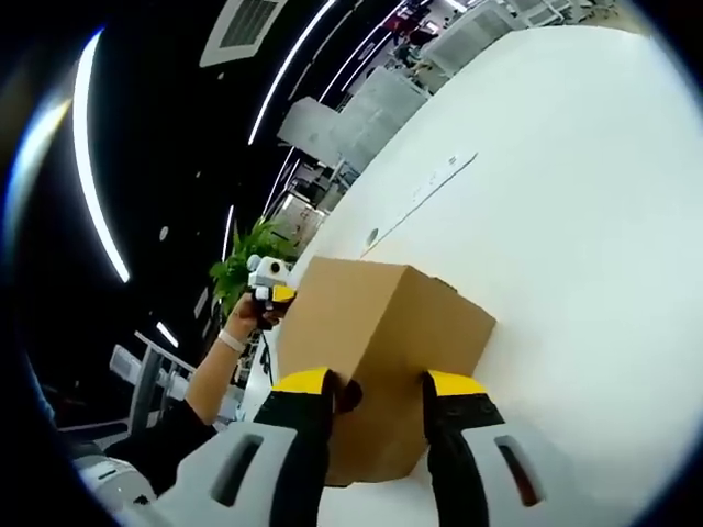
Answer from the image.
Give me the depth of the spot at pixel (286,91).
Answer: About 139.8 in.
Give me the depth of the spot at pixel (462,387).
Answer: About 3.4 in.
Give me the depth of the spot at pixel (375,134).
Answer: About 34.8 in.
